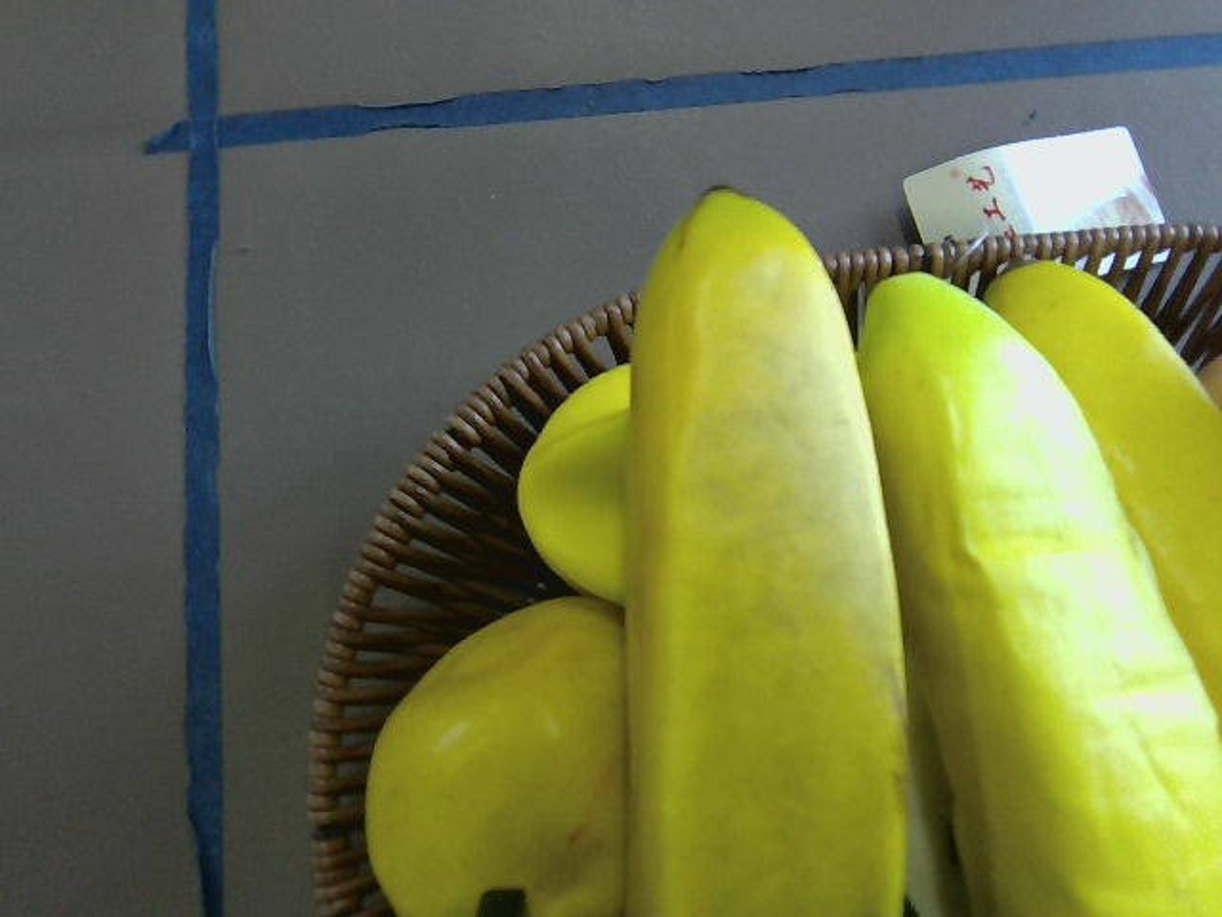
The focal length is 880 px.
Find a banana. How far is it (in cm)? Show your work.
Position in the image: (766, 650)
Edge pixels: (627, 553), (888, 553)
Apparent span = 888 - 627 = 261 px
True span ≈ 3.3 cm
Distance = focal length * true span / apparent span = 880 * 3.3 / 261 = 11.1 cm
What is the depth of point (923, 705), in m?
0.122
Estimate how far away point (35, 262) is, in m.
0.257
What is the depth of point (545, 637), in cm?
17.0
